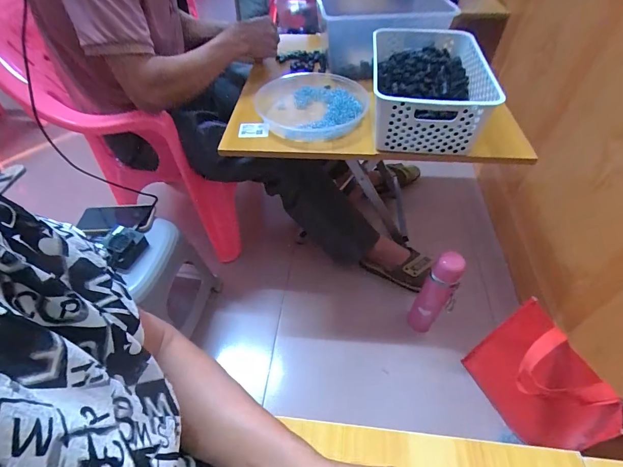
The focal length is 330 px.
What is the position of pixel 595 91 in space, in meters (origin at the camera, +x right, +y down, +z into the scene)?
(0.602, -0.301, 0.707)

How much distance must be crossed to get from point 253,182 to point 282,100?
226 millimetres

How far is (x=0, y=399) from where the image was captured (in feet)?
0.490

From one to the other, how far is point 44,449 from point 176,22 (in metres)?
1.036

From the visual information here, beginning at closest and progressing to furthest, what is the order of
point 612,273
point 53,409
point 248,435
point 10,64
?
1. point 53,409
2. point 248,435
3. point 612,273
4. point 10,64

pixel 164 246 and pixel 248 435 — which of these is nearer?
pixel 248 435

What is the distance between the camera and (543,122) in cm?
92.0

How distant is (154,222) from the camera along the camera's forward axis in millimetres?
806

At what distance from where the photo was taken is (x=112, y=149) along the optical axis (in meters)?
0.875

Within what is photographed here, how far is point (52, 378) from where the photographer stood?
0.182 m

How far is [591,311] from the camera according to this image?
716 mm

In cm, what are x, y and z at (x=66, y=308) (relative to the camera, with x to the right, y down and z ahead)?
(-14.9, 4.6, 20.4)

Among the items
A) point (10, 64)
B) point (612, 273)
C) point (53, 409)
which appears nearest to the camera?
point (53, 409)

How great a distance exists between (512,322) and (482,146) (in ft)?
1.348

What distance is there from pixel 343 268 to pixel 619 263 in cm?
63.5

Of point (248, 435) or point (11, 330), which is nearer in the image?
point (11, 330)

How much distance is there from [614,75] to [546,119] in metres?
0.254

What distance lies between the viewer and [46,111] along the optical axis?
74.8cm

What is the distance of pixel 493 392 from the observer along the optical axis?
2.655 feet

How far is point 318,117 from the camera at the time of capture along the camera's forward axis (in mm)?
707

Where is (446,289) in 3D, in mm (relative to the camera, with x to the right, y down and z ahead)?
(313, 131, 776)

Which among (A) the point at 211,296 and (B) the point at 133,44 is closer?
(B) the point at 133,44

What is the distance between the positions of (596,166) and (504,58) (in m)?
0.567
